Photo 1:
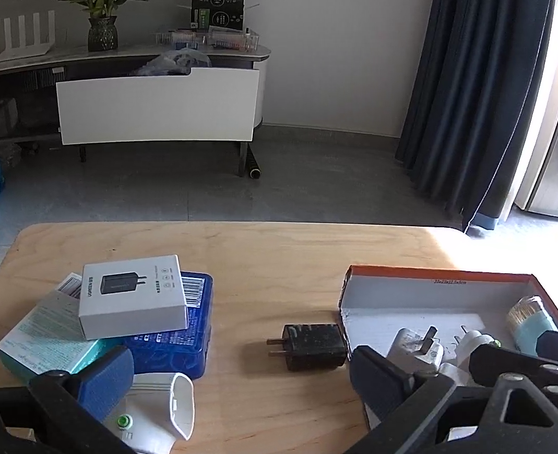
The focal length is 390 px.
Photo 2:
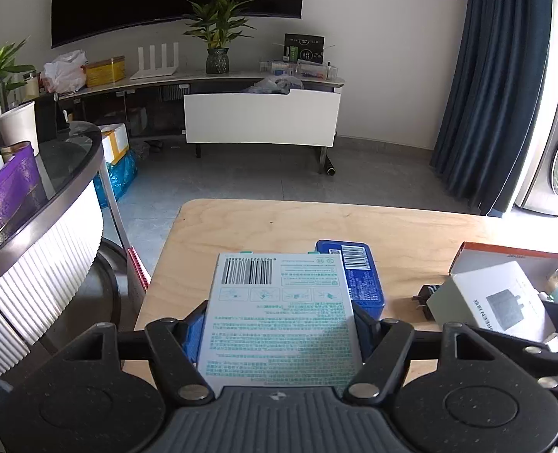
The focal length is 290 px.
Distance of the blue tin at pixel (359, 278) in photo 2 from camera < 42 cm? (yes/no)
Yes
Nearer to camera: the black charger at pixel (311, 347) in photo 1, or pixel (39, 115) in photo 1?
The black charger at pixel (311, 347) in photo 1 is closer.
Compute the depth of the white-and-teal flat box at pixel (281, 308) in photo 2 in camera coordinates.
It's 11.8 cm away.
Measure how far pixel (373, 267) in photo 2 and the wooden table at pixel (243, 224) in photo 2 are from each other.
Around 17.3 cm.
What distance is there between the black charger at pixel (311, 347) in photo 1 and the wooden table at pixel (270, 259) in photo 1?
Close to 12.9 cm.
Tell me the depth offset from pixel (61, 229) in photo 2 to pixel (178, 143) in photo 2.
111.8 cm more distance.
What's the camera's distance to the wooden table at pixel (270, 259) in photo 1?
Maybe 38.4 cm.
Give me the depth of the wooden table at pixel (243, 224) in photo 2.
36.2 cm.
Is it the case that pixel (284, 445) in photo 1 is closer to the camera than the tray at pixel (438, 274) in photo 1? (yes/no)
Yes
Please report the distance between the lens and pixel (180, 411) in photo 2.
It's about 4.9 cm away.
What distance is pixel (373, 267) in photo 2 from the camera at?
26.0 cm, roughly.
